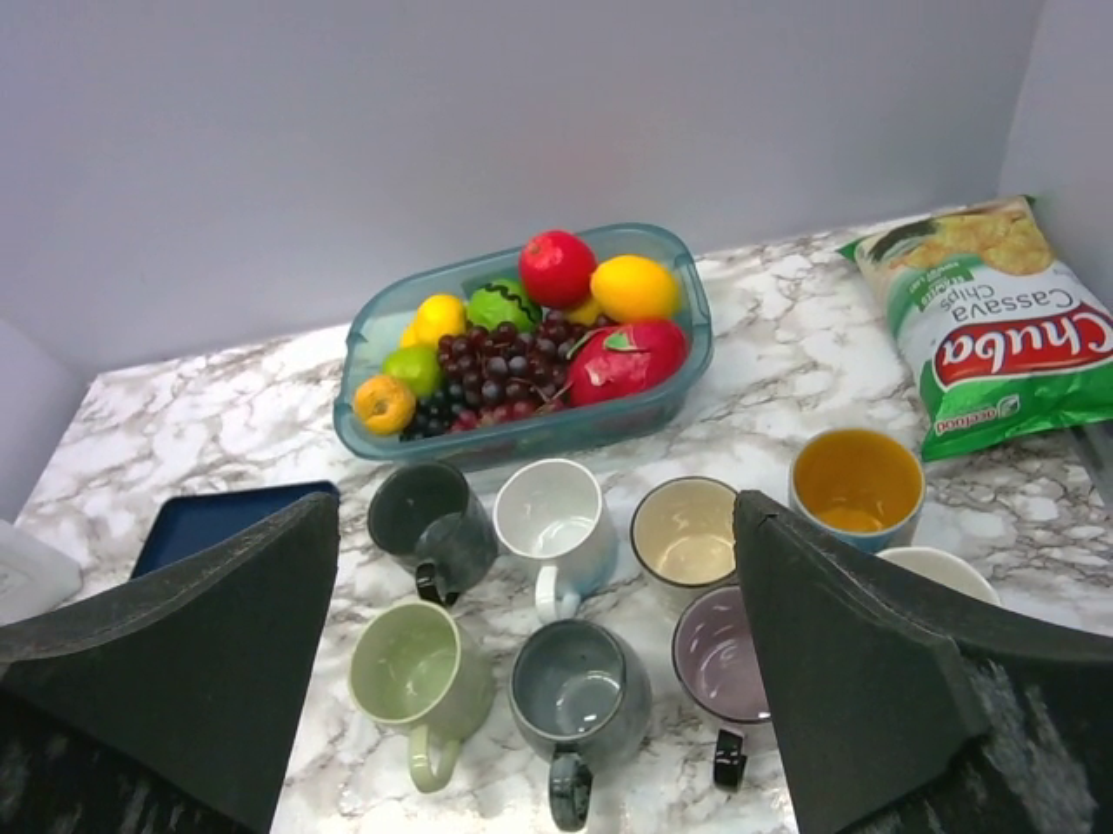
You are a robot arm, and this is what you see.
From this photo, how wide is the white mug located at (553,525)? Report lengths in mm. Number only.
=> 80
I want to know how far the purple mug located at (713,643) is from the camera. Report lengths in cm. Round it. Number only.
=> 49
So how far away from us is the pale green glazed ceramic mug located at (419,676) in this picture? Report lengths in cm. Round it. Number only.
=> 54
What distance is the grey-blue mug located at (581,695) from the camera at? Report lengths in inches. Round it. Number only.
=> 20
